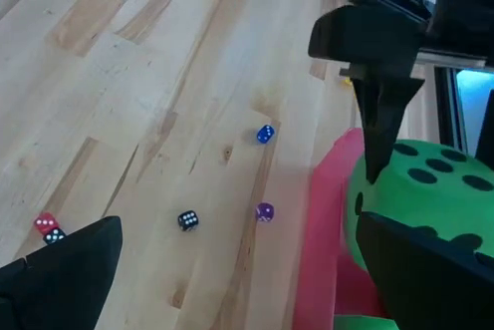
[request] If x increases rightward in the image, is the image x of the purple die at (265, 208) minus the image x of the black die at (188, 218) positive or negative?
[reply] positive
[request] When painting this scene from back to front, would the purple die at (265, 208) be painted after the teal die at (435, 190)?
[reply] no
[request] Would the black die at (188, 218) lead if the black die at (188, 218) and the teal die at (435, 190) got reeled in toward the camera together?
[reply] no
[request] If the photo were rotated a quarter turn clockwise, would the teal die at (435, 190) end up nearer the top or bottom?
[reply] bottom
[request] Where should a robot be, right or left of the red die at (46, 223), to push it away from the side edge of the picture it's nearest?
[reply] left
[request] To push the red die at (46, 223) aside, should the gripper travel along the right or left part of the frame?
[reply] left
